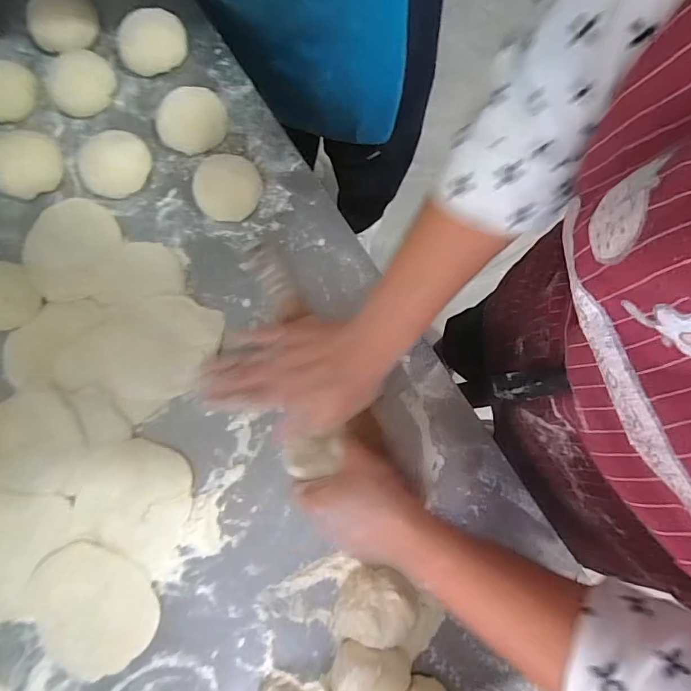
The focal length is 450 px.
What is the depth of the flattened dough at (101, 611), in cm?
38.6
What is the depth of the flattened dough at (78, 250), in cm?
44.9
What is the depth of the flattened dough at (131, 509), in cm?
40.2
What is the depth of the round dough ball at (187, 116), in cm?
46.5
